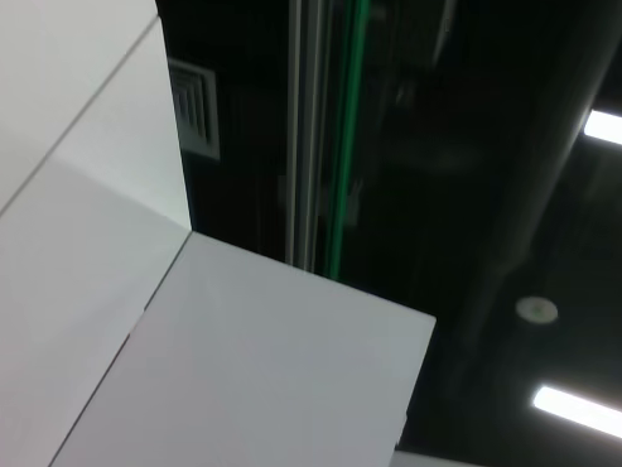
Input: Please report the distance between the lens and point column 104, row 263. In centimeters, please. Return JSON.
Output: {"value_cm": 88}
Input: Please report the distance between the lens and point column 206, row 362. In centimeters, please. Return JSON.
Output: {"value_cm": 100}
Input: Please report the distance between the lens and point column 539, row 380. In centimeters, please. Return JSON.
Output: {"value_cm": 354}
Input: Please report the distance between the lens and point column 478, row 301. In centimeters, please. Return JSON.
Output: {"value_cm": 319}
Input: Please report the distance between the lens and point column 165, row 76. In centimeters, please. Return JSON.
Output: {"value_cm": 88}
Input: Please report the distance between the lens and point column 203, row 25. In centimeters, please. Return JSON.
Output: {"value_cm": 236}
